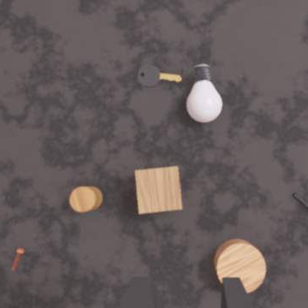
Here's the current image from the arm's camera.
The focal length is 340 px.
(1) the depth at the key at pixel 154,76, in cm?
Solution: Approximately 34.8 cm.
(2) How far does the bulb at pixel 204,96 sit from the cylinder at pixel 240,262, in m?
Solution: Somewhere around 0.156 m.
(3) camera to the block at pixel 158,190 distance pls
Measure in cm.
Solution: Roughly 30.2 cm from the viewpoint.
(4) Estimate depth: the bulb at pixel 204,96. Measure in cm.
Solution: Looks like 31.1 cm.
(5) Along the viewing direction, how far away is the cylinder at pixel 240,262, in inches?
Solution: Approximately 11.9 in.
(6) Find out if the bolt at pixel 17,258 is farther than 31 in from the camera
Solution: No
